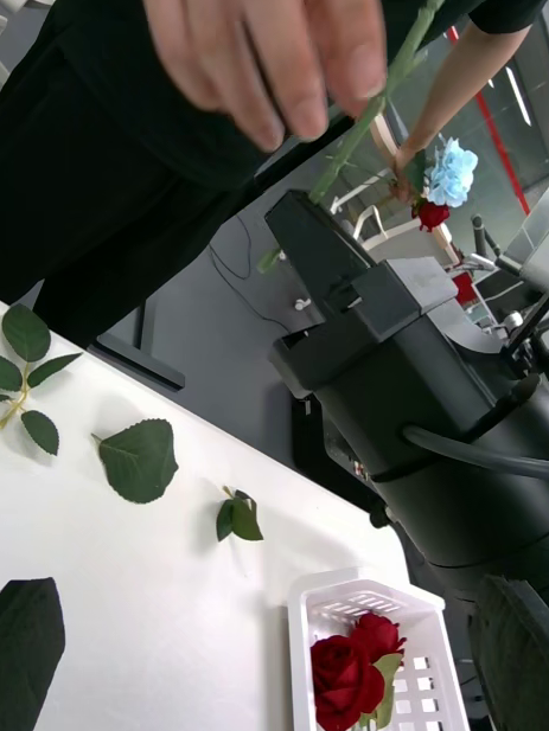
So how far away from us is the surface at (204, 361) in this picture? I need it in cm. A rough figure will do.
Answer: about 205 cm
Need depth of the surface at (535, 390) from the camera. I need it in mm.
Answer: about 162 mm
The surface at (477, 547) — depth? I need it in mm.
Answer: about 163 mm
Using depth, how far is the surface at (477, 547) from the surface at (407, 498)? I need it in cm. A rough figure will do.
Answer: about 3 cm
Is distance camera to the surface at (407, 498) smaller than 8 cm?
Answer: no
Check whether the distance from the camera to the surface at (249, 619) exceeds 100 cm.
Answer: no
